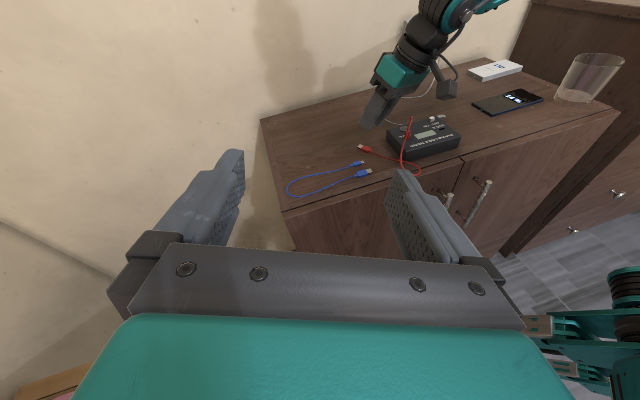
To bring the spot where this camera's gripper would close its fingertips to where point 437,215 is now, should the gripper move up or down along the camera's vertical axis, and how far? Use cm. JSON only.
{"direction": "down", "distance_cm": 2.2}

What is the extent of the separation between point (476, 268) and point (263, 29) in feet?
2.31

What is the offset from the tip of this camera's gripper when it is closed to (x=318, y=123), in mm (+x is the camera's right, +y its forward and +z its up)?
(-4, 516, 206)

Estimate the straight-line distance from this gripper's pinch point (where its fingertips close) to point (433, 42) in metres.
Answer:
0.33

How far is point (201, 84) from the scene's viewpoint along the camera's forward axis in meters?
0.63

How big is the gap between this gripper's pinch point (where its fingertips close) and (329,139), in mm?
480

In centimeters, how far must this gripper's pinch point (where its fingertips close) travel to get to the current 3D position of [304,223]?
34.1

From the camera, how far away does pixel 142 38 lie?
53.0 cm

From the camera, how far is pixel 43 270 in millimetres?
806

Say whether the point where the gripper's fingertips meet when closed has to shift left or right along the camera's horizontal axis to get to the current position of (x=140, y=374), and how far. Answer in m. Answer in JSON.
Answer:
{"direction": "left", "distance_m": 0.030}

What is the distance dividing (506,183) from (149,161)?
1.04 metres

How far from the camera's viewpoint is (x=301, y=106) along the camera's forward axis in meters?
0.75

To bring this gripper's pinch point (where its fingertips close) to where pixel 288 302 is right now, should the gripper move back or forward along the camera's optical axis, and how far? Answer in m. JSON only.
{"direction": "back", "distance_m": 0.098}

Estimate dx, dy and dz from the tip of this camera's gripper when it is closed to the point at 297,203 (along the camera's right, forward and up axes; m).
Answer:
(-0.046, 0.325, -0.021)

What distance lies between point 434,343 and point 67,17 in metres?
0.80

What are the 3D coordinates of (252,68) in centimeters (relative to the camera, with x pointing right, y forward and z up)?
(-18.4, 63.4, 35.8)

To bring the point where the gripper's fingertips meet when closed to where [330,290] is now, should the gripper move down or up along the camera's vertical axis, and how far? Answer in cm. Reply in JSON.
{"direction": "down", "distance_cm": 3.7}

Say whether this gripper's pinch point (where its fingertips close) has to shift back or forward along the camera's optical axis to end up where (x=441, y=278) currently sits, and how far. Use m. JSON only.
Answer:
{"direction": "back", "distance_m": 0.085}

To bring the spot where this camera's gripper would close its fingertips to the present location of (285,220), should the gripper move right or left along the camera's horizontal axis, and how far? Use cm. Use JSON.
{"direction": "left", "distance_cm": 6.8}

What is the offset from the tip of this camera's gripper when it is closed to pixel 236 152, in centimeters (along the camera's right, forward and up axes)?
(-4.8, -1.8, 1.3)
